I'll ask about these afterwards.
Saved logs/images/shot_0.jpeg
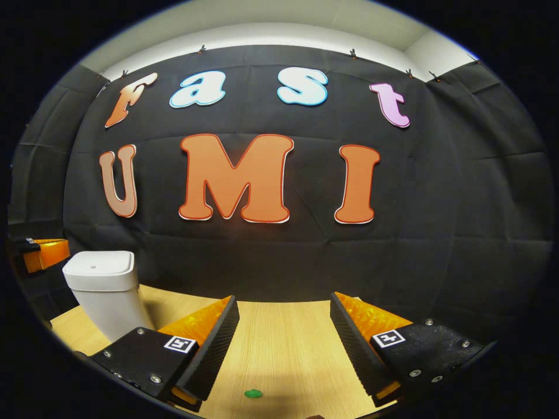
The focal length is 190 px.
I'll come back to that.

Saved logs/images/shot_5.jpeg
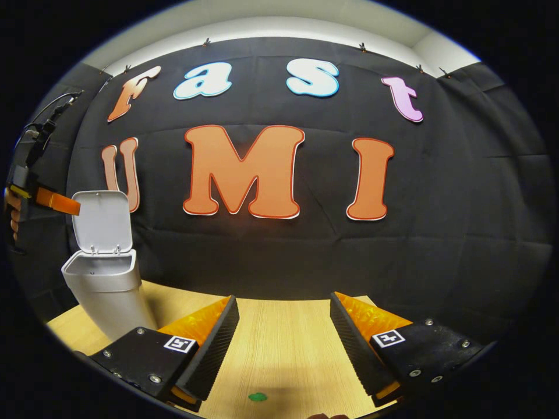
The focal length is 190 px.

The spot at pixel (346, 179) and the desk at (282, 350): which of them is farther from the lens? spot at pixel (346, 179)
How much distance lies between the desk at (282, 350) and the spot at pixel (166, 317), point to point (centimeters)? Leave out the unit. 40.9
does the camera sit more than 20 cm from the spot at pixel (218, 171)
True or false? true
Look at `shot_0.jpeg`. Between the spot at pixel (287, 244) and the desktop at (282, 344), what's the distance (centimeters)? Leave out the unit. 40.3
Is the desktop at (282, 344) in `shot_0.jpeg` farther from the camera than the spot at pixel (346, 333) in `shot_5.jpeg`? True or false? true
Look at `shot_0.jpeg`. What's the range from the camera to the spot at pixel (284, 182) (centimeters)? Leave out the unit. 66.0
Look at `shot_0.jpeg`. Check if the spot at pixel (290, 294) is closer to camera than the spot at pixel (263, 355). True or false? false
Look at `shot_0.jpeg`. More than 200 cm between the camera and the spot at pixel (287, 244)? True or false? false
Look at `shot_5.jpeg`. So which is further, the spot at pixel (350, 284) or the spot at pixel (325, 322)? spot at pixel (350, 284)
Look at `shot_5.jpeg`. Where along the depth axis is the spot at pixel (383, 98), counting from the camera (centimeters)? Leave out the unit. 57.9
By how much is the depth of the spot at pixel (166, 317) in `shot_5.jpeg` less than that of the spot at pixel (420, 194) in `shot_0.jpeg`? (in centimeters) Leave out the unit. 28.2
